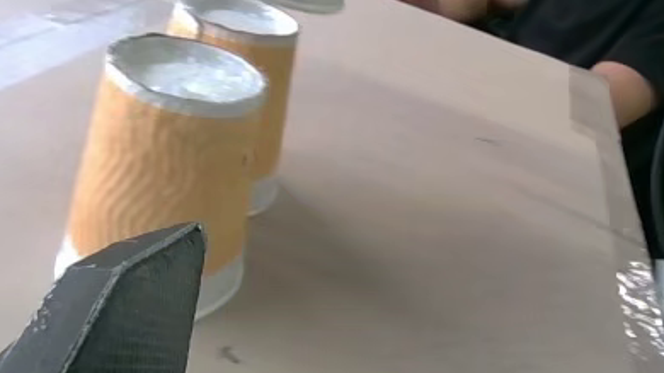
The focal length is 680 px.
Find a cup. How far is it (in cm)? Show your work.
Location: (171, 137)
Edge pixels: (83, 151), (247, 190)
Span in the image = sqrt((247 - 83)^2 + (190 - 151)^2) = 169 px
Real span ≈ 5.5 cm
Depth = focal length * real span / span in the image = 680 * 5.5 / 169 = 22.1 cm
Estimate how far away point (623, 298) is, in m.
0.336
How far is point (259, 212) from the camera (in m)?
0.306
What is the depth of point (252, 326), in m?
0.241
